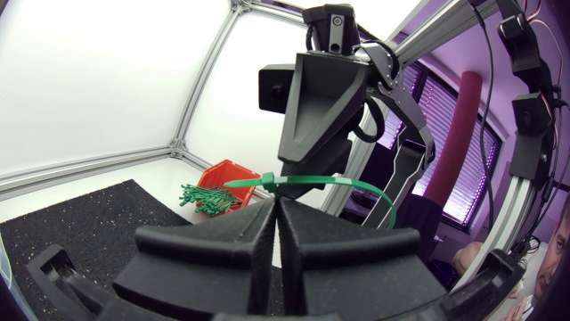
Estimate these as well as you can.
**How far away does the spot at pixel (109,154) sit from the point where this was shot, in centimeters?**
Somewhere near 48 centimeters.

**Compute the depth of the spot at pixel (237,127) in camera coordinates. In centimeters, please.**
Estimated at 83 centimeters.

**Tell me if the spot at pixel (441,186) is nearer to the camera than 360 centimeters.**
Yep.

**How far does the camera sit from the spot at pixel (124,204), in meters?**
Depth: 0.37 meters.

